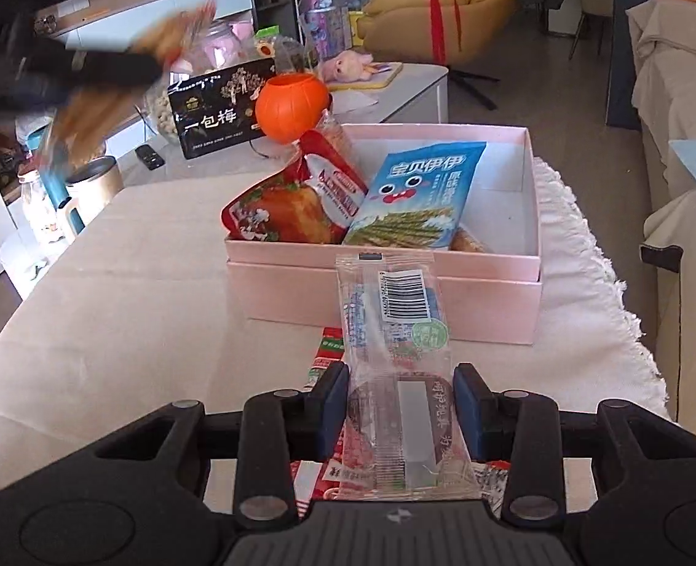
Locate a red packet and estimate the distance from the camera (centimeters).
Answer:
[295, 201], 32.4 centimeters

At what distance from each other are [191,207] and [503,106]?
1.948 meters

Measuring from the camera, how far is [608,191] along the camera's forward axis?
1339 mm

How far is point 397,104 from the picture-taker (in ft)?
3.298

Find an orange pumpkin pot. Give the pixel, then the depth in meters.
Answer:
(292, 106), 0.801 meters

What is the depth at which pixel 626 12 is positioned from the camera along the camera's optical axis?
137.0 centimetres

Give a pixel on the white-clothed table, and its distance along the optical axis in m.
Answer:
[117,293], 0.377 m

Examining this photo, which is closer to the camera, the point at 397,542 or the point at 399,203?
the point at 397,542

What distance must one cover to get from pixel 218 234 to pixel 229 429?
1.172 ft

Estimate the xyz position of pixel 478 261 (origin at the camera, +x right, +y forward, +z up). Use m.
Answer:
(0.071, 0.243, 0.012)

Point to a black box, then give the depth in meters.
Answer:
[221,115], 0.896 meters

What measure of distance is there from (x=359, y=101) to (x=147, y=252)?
2.524ft

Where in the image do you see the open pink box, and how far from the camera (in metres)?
(297, 289), 0.292 metres

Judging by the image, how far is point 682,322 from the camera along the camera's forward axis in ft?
1.838

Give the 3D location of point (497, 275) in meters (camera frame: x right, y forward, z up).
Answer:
(0.082, 0.245, 0.004)

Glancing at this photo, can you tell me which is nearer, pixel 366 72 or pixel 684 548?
pixel 684 548

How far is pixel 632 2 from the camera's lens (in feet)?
4.366

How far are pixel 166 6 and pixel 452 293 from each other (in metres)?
2.294

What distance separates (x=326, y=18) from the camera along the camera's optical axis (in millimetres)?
3087

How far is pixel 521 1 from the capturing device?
5.237 ft

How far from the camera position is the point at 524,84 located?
227.4 centimetres

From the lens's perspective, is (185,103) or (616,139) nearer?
(185,103)

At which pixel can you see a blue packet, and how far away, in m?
[418, 195], 0.333 m
